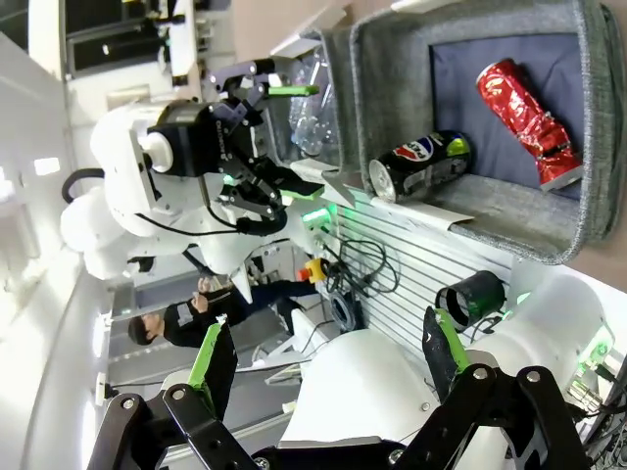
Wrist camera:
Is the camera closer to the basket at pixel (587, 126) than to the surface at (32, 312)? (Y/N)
Y
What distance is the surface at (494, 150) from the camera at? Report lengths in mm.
357 mm
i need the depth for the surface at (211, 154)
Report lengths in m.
0.317 m
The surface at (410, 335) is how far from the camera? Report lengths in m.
0.810 m
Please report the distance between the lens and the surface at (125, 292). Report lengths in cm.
488.2 cm
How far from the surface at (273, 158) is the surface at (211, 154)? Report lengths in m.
0.414 m
